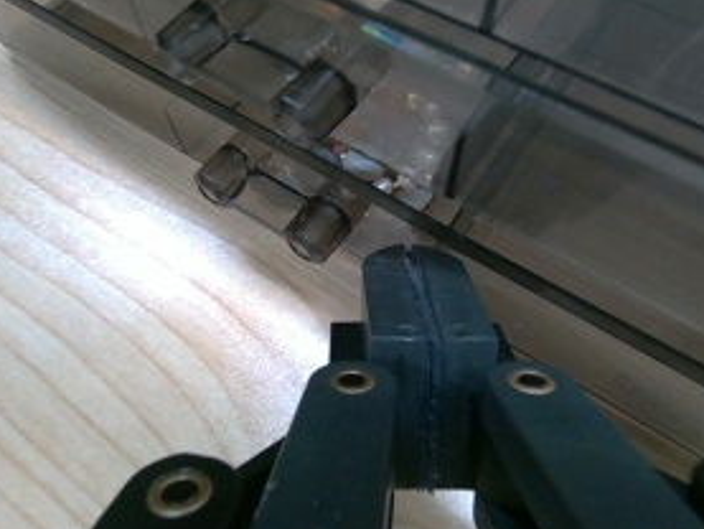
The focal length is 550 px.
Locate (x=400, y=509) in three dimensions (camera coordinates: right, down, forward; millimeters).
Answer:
(9, 46, 104)

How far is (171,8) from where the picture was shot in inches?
3.88

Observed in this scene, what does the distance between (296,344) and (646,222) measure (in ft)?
0.264

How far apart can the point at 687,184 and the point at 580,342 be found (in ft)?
0.117

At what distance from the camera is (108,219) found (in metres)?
0.141

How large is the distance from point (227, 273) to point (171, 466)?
3.13 inches

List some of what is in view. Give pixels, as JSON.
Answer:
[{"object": "clear hinged latch", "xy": [316, 222]}]

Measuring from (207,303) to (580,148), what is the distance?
9.3cm

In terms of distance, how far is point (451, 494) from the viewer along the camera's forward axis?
0.339ft

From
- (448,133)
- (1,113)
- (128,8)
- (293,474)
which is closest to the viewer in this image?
(293,474)

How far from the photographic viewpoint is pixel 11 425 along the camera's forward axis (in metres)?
0.120

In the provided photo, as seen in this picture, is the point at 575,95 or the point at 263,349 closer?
the point at 575,95

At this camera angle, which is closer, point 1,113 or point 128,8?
point 128,8

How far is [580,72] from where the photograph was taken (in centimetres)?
6.1

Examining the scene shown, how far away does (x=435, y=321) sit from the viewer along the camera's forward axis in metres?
0.068

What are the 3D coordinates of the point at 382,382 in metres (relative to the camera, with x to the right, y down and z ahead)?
(0.003, 0.013, 0.062)

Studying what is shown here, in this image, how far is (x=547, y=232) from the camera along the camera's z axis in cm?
7.5

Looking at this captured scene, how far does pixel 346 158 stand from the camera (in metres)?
0.094
